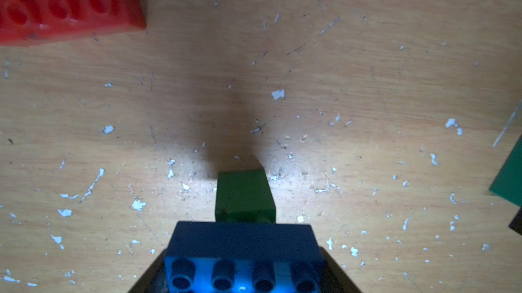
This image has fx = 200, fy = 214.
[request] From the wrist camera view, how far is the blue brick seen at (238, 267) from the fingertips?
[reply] The gap is 1.5 cm.
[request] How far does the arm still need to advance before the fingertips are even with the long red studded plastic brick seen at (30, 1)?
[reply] About 3.6 cm.
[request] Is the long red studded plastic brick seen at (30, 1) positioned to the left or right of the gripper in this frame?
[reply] Left, as far as I can tell.
